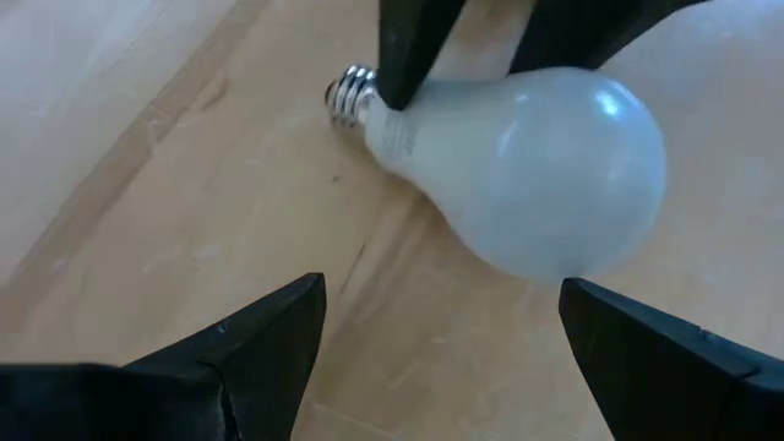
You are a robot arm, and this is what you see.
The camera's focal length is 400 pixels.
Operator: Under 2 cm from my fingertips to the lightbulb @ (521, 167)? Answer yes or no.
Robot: No.
